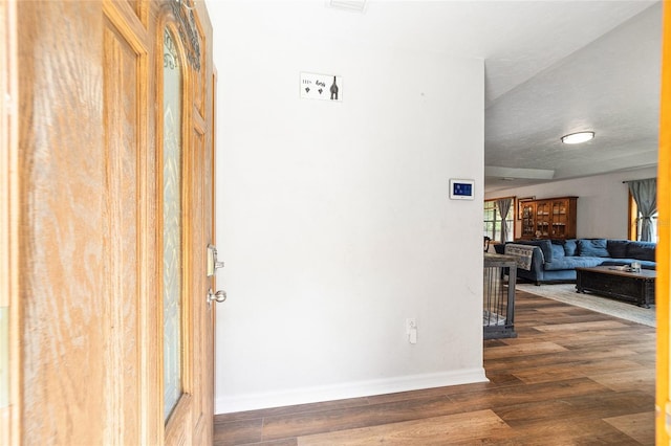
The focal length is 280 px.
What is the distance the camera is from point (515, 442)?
1.57m

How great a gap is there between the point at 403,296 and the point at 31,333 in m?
1.98

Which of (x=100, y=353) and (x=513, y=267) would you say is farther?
(x=513, y=267)

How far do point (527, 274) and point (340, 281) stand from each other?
5612 mm

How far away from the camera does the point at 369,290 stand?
2.00 meters

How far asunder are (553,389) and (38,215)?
9.42 feet

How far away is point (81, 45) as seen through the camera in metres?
0.36

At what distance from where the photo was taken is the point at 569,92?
2877 mm

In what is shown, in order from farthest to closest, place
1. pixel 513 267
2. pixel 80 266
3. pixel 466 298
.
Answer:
1. pixel 513 267
2. pixel 466 298
3. pixel 80 266

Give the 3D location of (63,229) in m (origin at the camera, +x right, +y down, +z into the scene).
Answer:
(-0.32, 0.01, 0.33)

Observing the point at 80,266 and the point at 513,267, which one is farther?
the point at 513,267

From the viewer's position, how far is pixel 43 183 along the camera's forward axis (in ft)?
1.00

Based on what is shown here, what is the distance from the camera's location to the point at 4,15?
26cm

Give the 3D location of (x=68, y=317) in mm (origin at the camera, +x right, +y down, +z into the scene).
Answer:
(-318, 113, 336)

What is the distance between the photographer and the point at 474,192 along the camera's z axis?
2.14 meters

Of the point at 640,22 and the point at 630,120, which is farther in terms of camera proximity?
the point at 630,120

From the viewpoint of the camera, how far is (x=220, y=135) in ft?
5.83

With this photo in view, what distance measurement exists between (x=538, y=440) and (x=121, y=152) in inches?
90.9

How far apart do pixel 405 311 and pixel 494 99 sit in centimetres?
231

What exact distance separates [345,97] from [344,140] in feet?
0.97

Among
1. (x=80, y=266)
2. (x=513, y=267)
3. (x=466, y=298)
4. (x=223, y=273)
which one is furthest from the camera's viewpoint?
(x=513, y=267)

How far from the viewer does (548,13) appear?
1.68 m

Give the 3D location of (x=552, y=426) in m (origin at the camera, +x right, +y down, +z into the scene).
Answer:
(1.30, 1.23, 1.69)
